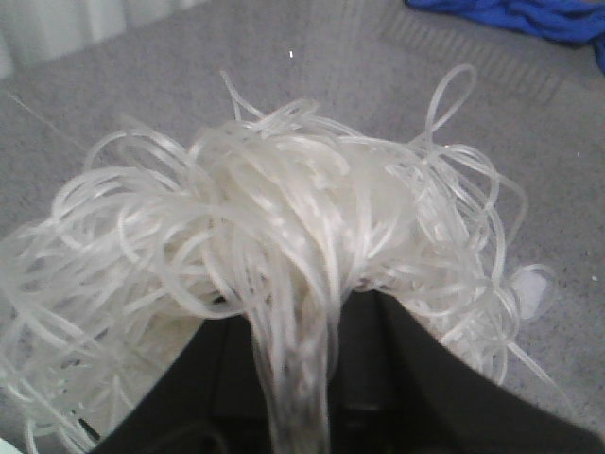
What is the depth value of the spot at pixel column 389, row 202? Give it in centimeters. 12.2 centimeters
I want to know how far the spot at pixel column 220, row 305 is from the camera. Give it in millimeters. 100 millimeters
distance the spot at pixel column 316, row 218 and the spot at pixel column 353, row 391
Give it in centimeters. 3.8 centimeters
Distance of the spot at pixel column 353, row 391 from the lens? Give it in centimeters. 7.9 centimeters
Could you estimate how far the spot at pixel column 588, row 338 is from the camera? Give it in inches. 13.7 inches
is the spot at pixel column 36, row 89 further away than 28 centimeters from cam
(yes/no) Yes
